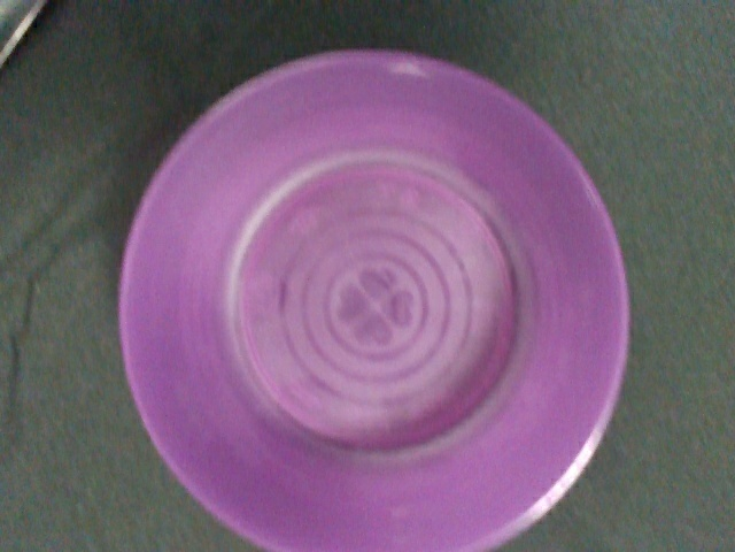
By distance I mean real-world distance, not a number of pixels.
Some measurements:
Euclidean distance the point at column 648, row 191 to the point at column 296, row 382 = 0.118 meters
the bowl at pixel column 374, row 305 z-depth = 0.209 meters
the point at column 208, row 395 distance from viewpoint = 0.191 meters
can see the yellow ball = Nope
